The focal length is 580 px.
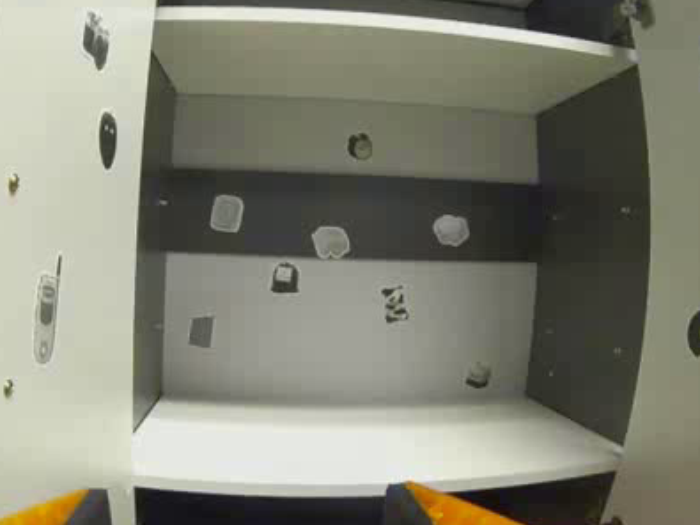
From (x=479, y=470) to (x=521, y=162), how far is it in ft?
1.563

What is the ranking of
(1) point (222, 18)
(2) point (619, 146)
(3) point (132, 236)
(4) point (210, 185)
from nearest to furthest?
(3) point (132, 236), (1) point (222, 18), (2) point (619, 146), (4) point (210, 185)

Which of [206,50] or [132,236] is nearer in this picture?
[132,236]

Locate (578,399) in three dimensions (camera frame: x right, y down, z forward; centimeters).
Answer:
(26.4, 17.6, 59.1)

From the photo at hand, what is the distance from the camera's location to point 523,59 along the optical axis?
0.563 meters

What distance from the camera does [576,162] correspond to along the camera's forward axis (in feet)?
2.095

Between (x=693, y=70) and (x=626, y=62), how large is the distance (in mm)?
135

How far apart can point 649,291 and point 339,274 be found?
37.7 centimetres

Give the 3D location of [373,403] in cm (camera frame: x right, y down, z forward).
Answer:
(3.3, 19.9, 68.8)

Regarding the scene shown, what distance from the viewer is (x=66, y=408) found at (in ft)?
0.900

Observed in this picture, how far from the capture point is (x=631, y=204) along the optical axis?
525 mm

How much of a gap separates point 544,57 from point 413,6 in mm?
285

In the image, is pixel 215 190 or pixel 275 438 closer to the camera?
pixel 275 438

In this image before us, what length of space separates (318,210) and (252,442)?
33.5 centimetres

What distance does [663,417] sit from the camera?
1.399 feet

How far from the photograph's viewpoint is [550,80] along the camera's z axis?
2.022 ft

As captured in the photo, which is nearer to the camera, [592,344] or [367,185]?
[592,344]

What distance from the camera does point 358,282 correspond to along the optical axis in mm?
716

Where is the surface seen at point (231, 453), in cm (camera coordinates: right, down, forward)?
(-10.3, 20.2, 49.0)

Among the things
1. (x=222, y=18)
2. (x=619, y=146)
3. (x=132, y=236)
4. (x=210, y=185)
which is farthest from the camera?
(x=210, y=185)

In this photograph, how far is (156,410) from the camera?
59.1 centimetres

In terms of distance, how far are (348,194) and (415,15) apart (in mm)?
326

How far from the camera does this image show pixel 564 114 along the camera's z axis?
670 millimetres
